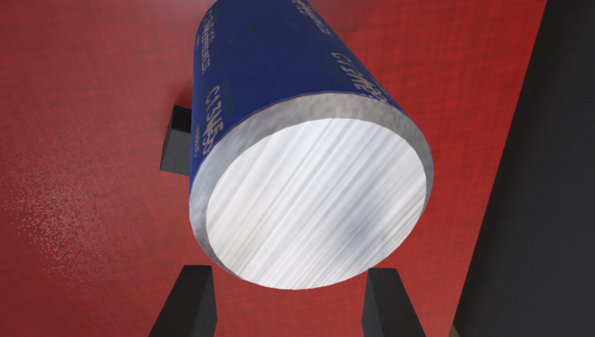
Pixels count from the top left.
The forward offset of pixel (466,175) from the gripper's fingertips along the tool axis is 16.1 centimetres.
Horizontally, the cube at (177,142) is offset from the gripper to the left.
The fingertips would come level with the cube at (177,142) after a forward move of 9.0 centimetres.
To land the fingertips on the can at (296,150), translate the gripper 0.2 centimetres to the right, 4.9 centimetres up and 0.5 centimetres back.
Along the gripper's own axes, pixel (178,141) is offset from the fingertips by 5.5 centimetres to the left, 1.0 centimetres up and 9.0 centimetres forward.
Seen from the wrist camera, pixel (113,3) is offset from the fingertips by 7.9 centimetres to the left.
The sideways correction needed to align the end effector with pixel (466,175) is 12.2 centimetres to the right.
